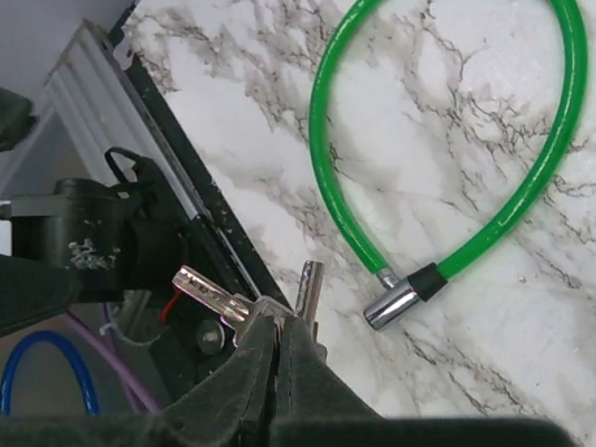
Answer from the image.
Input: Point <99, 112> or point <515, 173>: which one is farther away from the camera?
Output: point <99, 112>
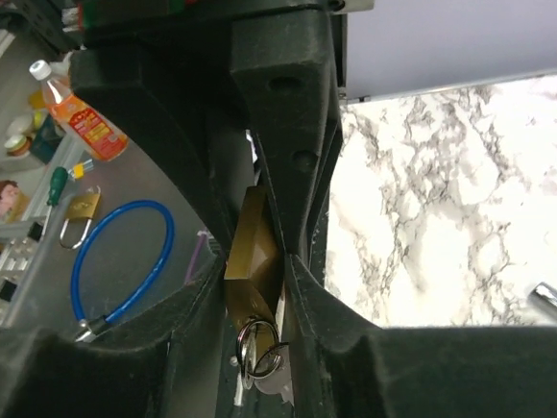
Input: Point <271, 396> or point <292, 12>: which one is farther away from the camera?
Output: point <271, 396>
